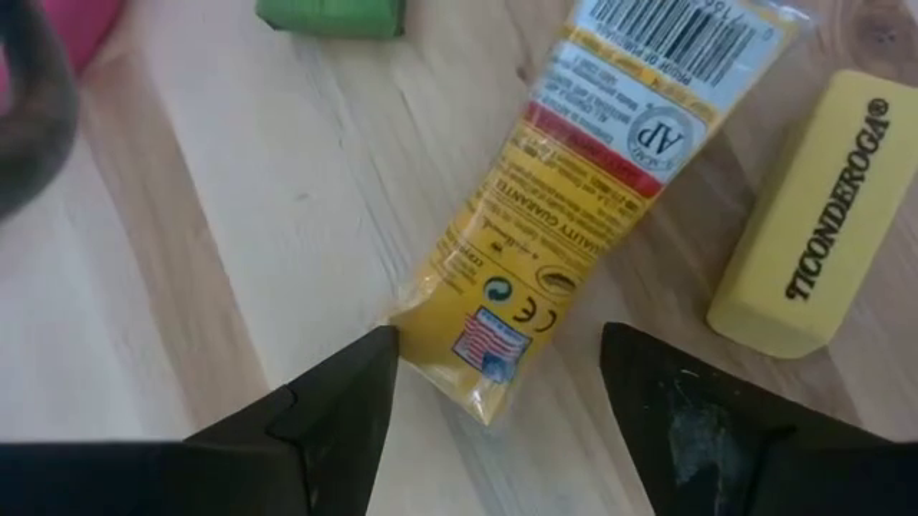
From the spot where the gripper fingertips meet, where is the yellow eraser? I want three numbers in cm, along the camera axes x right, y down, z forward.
(5.8, -2.8, -2.1)
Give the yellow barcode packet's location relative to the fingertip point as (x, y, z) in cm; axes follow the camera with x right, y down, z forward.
(1.2, -2.8, -1.9)
